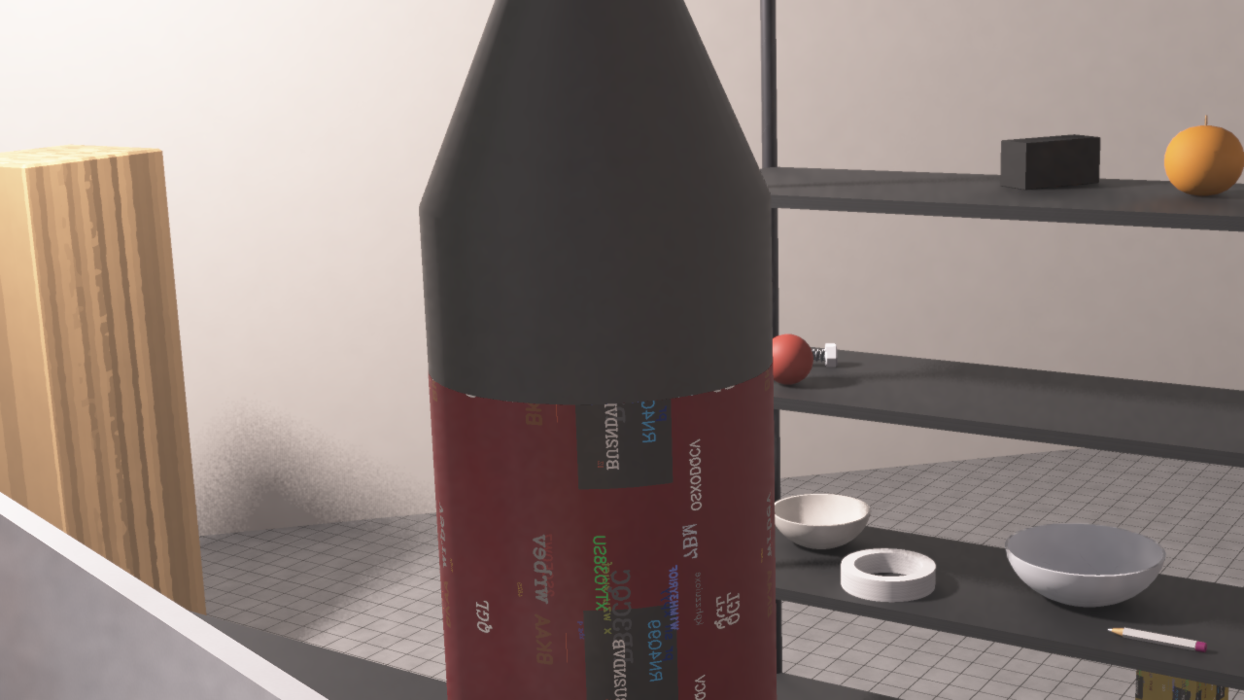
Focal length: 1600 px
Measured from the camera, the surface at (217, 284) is 332 cm away.
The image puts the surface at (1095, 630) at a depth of 165 cm.
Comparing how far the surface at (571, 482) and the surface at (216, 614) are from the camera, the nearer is the surface at (571, 482).
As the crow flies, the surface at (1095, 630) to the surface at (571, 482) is 144 cm.
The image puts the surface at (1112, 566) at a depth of 178 cm.
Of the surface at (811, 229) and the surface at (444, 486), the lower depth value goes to the surface at (444, 486).
